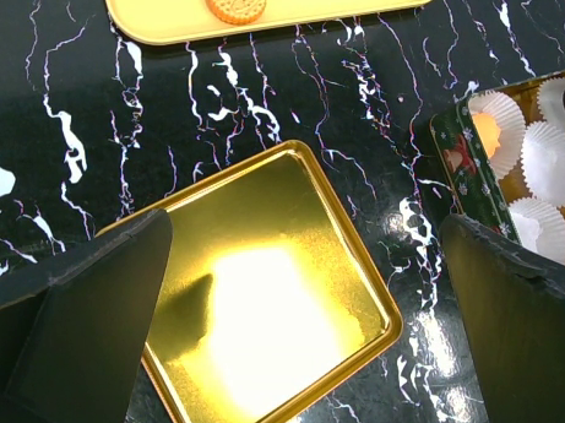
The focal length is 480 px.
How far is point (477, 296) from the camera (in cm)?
12.3
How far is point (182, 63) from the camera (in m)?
0.374
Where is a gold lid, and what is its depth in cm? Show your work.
Position in the image: (264, 294)
Edges: (189, 188), (308, 407)
Size in pixels = √((308 - 189)² + (407 - 188)²) = 249 px
Real size ≈ 17.7 cm
Depth = focal length · real size / size in pixels = 480 · 17.7 / 249 = 34.1 cm
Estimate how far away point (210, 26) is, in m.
0.384
